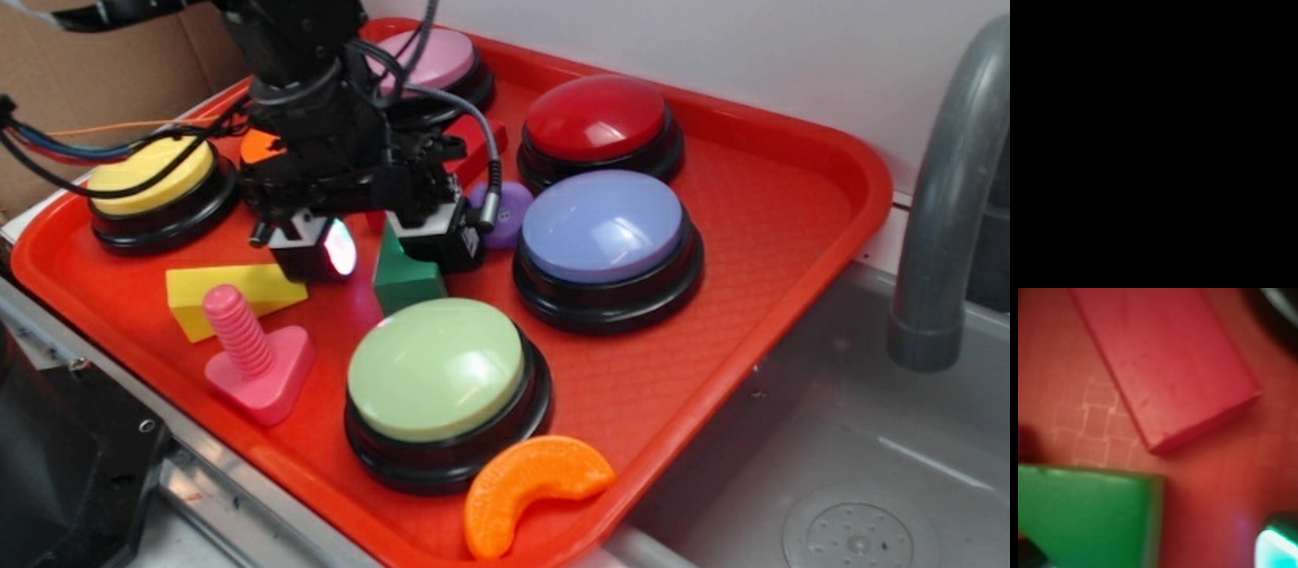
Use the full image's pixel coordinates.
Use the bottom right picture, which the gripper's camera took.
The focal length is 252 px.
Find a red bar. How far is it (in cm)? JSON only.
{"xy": [1161, 352], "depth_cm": 5.6}
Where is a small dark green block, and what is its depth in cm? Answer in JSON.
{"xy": [1093, 526], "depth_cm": 4.1}
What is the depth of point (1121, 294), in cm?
5.8
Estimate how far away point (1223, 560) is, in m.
0.066
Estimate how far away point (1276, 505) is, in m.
0.066
